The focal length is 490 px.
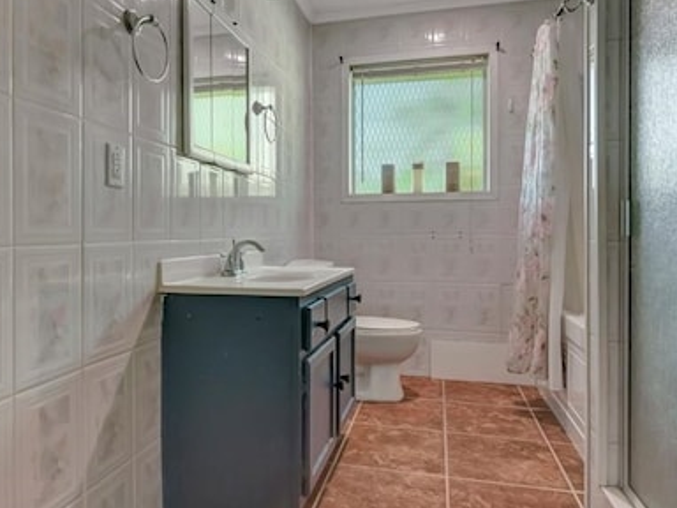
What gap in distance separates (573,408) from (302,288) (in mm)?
1584

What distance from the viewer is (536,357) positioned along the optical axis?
102 inches

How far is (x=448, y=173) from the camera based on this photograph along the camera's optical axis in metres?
3.27

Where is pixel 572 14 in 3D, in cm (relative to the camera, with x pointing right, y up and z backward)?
(121, 125, -254)

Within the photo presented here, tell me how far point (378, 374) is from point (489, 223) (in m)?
1.22

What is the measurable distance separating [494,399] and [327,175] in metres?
1.76

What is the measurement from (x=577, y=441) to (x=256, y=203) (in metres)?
1.79

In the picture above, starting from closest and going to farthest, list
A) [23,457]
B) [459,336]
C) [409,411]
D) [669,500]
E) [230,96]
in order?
[23,457]
[669,500]
[230,96]
[409,411]
[459,336]

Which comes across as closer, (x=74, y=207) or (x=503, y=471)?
(x=74, y=207)

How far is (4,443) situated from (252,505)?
0.76m

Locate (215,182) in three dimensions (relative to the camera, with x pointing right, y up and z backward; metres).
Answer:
(-0.49, 0.29, -1.89)

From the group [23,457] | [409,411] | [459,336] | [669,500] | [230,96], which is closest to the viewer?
[23,457]

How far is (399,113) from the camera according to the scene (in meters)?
3.33

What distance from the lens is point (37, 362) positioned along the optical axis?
3.44 feet

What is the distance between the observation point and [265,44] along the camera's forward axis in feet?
8.05

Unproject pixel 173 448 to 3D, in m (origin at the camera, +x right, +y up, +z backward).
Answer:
(-0.52, -0.61, -1.54)

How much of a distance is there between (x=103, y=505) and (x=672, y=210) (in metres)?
1.63

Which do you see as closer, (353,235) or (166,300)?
(166,300)

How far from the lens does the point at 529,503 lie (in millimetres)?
1786

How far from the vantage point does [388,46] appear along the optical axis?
3.25 meters

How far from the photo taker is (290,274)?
2.08 m

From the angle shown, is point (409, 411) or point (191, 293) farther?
point (409, 411)

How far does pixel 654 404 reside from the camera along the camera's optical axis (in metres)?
1.38
